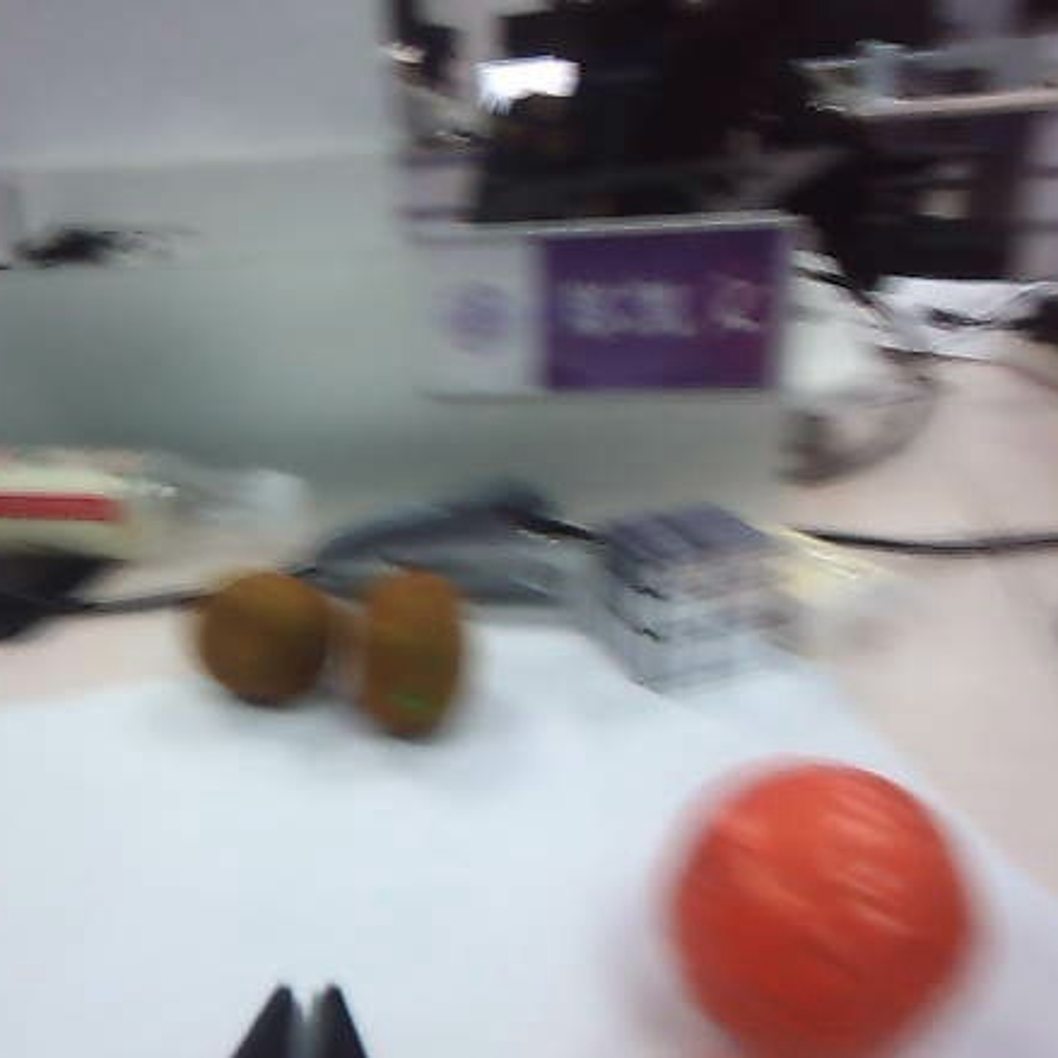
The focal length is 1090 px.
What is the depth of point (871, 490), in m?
0.641
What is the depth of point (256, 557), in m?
0.634
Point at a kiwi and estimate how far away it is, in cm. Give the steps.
Pixel: (261, 637)
Edge pixels: (263, 572), (263, 704)
Span in pixels = 704 - 572 = 132 px
Real span ≈ 5.7 cm
Distance = focal length · real span / span in pixels = 1090 · 5.7 / 132 = 47.1 cm
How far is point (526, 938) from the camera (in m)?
0.335
